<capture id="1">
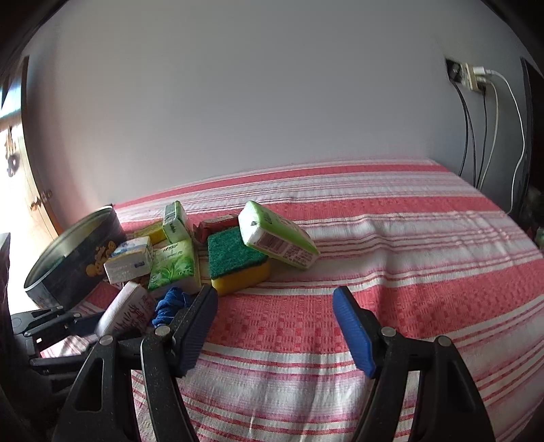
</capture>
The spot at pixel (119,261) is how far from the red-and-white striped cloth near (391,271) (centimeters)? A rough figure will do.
The distance is about 26 cm.
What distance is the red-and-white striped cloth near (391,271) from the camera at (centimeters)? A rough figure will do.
Somewhere near 16 cm.
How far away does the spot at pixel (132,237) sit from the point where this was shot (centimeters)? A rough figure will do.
That's 33 cm.
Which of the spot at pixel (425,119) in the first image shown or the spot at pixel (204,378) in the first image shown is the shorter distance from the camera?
The spot at pixel (204,378) in the first image shown is nearer the lens.
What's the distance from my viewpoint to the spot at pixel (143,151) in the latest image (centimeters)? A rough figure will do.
50 cm, roughly.
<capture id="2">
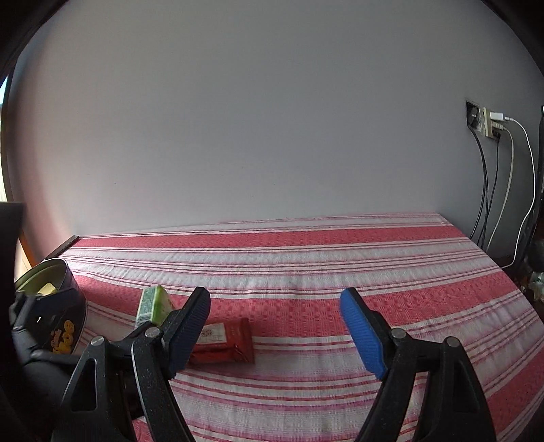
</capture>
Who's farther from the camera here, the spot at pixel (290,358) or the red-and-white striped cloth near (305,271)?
The red-and-white striped cloth near (305,271) is farther.
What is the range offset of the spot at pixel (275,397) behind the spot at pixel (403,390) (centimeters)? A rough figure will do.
It's 8 cm farther away.
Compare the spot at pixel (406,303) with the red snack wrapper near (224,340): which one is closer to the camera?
Should be the red snack wrapper near (224,340).
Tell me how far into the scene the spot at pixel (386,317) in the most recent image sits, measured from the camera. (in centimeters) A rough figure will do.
Maybe 18 cm.
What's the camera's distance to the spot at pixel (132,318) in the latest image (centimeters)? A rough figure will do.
Roughly 20 cm from the viewpoint.
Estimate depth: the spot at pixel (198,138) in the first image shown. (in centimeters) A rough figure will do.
I'd estimate 47 cm.
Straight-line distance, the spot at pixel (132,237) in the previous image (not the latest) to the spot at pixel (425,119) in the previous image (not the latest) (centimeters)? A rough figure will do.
My estimate is 70 cm.
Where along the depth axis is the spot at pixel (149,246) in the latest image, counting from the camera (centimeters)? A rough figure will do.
Close to 36 cm.
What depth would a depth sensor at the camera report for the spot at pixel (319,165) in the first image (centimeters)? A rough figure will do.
Close to 45 cm.
